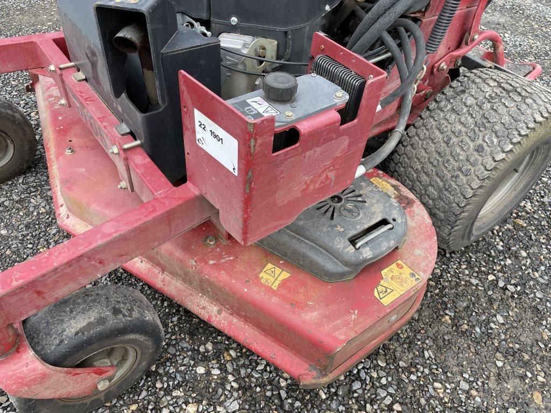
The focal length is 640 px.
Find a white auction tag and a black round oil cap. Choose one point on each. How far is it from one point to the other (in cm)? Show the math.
White auction tag: pixel (216, 142), depth ≈ 140.4 cm
Black round oil cap: pixel (280, 86), depth ≈ 139.7 cm
Difference across the image ≈ 18.5 cm
Depth difference = 140.4 - 139.7 = 0.7 cm
Straight-line distance = sqrt(difference across the image^2 + depth difference^2) = sqrt(18.5^2 + 0.7^2) = 18.5 cm
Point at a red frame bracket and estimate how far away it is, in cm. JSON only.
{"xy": [285, 168], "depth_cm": 143.2}
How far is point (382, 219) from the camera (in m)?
1.877
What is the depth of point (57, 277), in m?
1.463
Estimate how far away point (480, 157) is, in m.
1.990
